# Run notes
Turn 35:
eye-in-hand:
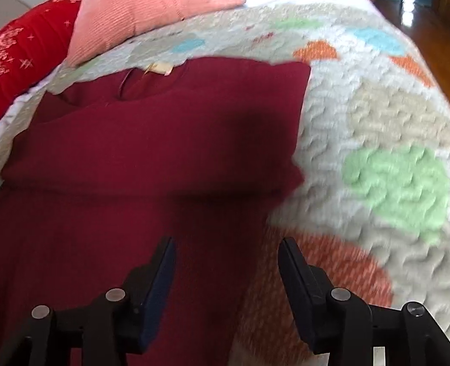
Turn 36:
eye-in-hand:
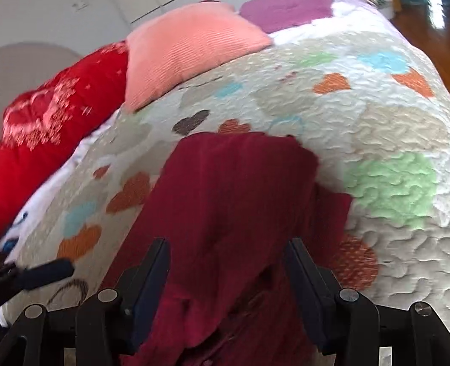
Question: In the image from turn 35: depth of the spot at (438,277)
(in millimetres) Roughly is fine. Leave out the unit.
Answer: 127

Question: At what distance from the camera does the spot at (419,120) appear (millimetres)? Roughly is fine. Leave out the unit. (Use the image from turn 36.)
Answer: 258

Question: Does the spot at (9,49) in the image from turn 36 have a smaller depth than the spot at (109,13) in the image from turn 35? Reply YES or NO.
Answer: NO

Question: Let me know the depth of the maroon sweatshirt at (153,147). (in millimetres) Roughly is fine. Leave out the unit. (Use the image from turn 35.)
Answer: 223

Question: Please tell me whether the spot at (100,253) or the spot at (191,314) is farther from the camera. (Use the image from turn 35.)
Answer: spot at (100,253)

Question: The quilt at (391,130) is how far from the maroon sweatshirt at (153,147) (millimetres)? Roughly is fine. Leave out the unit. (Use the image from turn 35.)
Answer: 216

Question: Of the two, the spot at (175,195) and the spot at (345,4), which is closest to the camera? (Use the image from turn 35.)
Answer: spot at (175,195)

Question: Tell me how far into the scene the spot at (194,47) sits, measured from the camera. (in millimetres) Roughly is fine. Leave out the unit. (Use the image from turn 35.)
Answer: 377

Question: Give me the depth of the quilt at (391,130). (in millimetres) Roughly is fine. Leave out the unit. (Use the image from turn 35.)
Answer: 207

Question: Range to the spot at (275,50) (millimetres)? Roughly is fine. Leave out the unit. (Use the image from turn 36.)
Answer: 571

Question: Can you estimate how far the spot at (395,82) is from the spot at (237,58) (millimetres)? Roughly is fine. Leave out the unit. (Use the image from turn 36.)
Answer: 405

